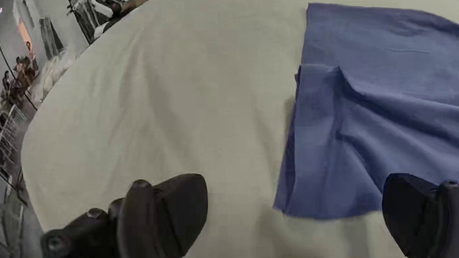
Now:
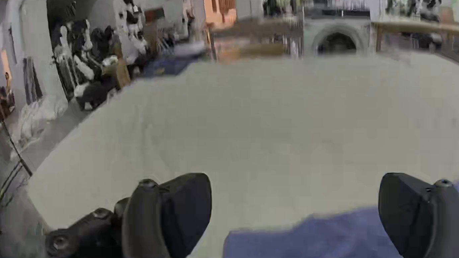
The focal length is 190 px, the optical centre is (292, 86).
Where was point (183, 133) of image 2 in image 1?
[185, 42]
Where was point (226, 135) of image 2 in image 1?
[251, 41]
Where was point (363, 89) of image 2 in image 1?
[440, 10]
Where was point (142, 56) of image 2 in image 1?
out of view
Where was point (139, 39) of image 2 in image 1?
out of view
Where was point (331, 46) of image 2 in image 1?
out of view
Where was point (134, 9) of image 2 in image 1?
out of view
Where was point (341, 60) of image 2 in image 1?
out of view
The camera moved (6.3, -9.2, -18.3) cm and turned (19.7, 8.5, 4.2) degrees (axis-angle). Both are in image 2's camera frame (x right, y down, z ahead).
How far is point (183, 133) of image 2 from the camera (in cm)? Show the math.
Same point in image 1: (185, 42)
Lens distortion: too large to triangulate
Estimated depth ≈ 46.0 cm
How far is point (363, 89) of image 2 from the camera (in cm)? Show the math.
Same point in image 1: (440, 10)
Lens distortion: too large to triangulate
Estimated depth ≈ 67.9 cm
